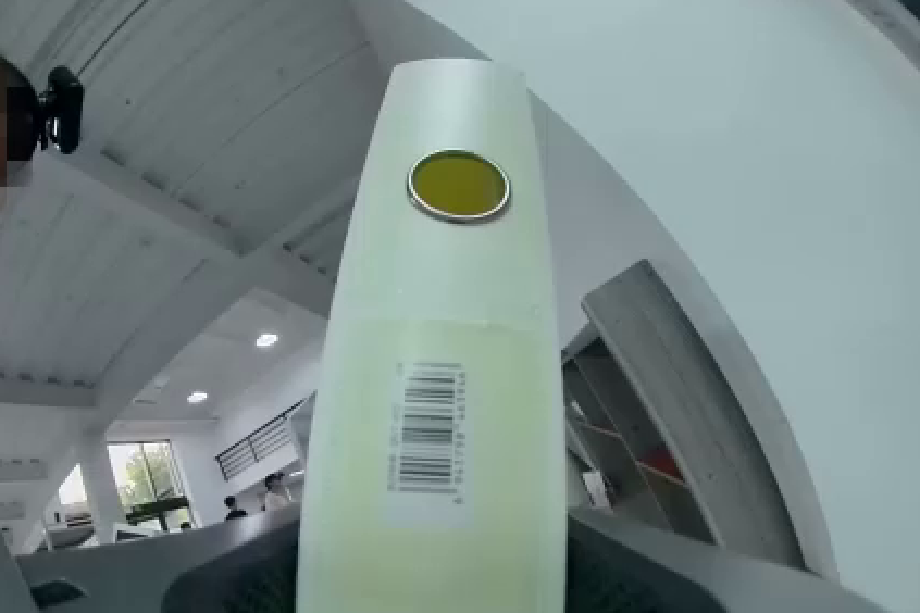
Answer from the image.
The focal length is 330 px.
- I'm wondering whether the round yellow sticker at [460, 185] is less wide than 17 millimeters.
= no
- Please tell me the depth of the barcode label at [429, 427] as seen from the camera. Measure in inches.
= 3.0
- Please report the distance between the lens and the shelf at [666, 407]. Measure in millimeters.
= 439
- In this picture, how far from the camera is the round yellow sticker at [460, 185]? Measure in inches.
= 3.9
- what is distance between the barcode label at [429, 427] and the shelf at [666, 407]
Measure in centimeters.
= 49.8
